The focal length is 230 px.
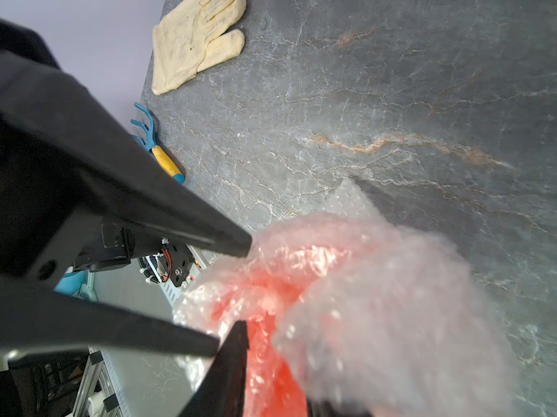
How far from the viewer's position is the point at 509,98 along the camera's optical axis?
178mm

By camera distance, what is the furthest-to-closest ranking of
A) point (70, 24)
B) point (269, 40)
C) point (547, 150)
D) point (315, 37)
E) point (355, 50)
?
point (70, 24) → point (269, 40) → point (315, 37) → point (355, 50) → point (547, 150)

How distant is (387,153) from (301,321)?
0.636 feet

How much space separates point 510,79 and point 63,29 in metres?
0.651

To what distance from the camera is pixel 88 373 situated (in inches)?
25.67

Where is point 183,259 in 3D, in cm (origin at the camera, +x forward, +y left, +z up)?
(40.6, 16.6, -8.3)

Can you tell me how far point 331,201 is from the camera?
25.7 centimetres

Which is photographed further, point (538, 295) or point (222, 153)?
point (222, 153)

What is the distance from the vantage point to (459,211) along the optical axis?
19.7 cm

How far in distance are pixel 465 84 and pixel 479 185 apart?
0.077 metres

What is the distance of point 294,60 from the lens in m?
0.279

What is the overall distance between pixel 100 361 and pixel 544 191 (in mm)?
914

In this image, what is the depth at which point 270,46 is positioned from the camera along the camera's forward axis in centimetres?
29.9

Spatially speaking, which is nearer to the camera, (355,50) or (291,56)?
(355,50)

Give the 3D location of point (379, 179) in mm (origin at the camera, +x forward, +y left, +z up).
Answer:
(230, -98, 26)

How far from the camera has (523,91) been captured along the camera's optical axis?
17.4 centimetres

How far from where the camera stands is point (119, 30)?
45.2 centimetres

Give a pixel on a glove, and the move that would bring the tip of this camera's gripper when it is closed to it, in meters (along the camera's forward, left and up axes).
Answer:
(194, 43), offset (0.277, 0.135, 0.301)
